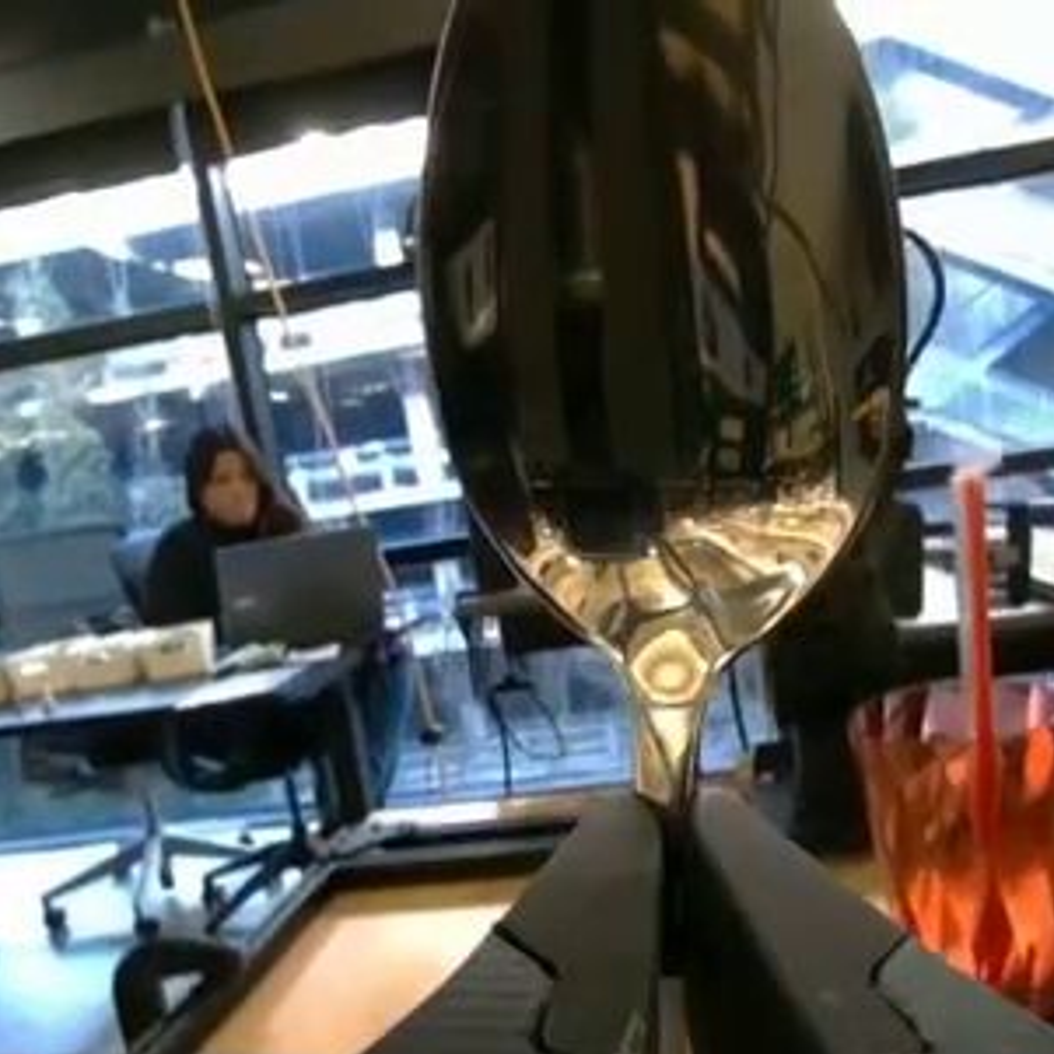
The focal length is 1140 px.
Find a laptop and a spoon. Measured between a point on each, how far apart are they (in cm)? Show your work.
Laptop: pixel (302, 590), depth ~ 244.0 cm
Spoon: pixel (656, 316), depth ~ 10.5 cm
Offset in the image plane ~ 57.6 cm
Depth offset = 244.0 - 10.5 = 233.5 cm
Distance = sqrt(offset in the image plane**2 + depth offset**2) = sqrt(57.6**2 + 233.5**2) = 240.5 cm
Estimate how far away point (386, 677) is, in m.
2.540
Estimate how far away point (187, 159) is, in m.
3.354
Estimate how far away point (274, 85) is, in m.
3.304
